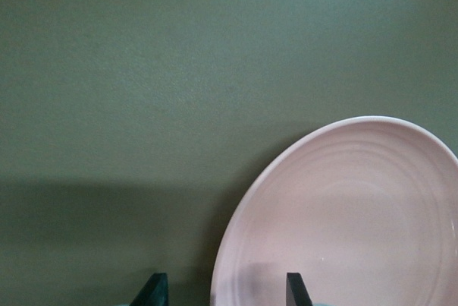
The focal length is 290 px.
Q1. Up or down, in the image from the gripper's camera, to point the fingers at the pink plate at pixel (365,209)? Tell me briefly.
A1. Up.

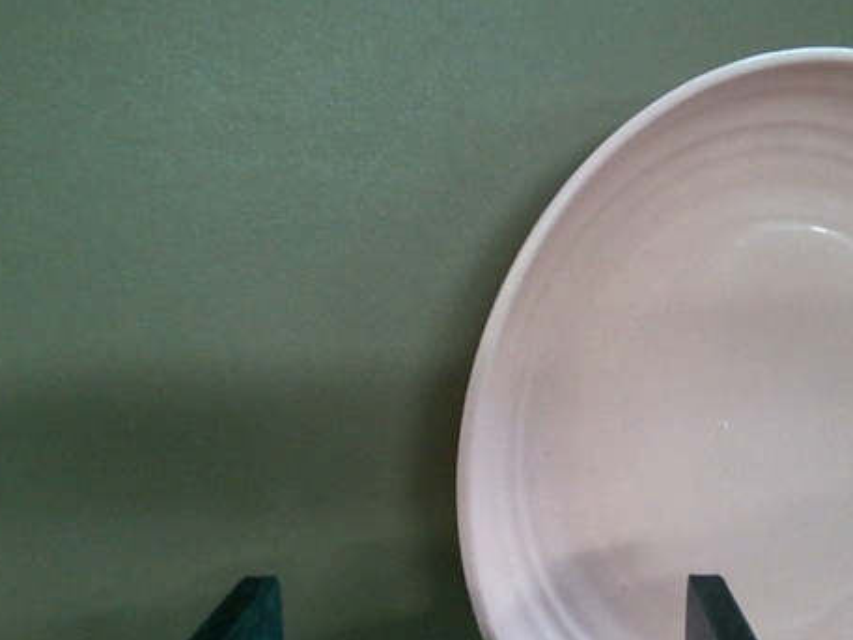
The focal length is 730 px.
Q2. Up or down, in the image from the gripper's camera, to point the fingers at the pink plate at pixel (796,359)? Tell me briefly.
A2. Up.

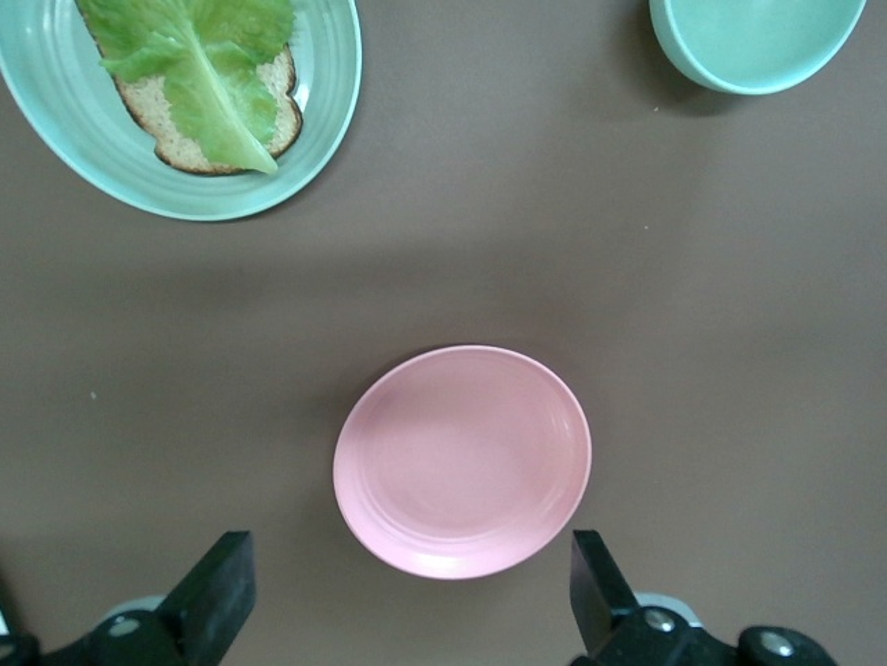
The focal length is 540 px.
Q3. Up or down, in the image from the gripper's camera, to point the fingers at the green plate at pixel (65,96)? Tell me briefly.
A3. Up.

